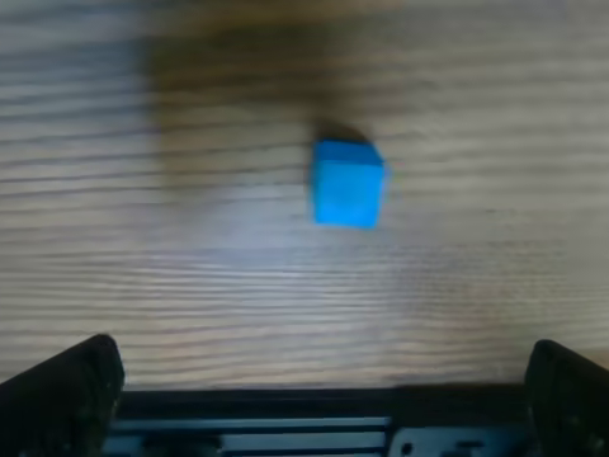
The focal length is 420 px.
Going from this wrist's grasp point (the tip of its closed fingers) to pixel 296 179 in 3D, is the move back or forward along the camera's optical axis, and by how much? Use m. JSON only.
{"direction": "forward", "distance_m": 0.079}

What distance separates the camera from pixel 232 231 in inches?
7.40

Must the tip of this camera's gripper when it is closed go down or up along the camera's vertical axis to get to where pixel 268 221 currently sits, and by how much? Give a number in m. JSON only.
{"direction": "up", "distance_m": 0.035}

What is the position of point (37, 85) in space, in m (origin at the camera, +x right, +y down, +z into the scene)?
(-0.098, -0.053, 0.157)

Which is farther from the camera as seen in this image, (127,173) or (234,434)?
(234,434)

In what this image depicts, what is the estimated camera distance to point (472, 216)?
18.9 centimetres

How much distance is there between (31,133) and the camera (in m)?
0.165

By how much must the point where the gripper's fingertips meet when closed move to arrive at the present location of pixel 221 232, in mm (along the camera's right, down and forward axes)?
(-41, -30, 89)

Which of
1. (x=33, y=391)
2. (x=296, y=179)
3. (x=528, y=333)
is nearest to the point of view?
(x=33, y=391)

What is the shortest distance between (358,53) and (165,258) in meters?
0.121

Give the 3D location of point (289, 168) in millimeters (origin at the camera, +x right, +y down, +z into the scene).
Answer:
(-6, -25, 175)

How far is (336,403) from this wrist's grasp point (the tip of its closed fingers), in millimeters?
154

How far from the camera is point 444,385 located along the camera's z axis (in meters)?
0.240

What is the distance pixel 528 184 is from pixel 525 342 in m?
0.098

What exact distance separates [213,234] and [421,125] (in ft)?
0.332

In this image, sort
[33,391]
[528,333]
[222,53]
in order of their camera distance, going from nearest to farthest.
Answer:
[33,391] → [222,53] → [528,333]

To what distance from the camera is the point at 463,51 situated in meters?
0.155

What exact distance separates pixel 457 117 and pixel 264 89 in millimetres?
78

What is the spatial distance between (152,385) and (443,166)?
190 mm

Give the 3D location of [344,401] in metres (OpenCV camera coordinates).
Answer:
(0.023, 0.100, 0.237)

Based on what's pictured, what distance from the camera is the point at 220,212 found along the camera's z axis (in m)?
0.183

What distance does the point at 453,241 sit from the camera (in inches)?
7.66

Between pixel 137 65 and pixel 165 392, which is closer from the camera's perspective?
pixel 137 65

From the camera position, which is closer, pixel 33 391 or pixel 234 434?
pixel 33 391

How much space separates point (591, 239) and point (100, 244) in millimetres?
232

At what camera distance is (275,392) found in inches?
9.31

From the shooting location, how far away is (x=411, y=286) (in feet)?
0.675
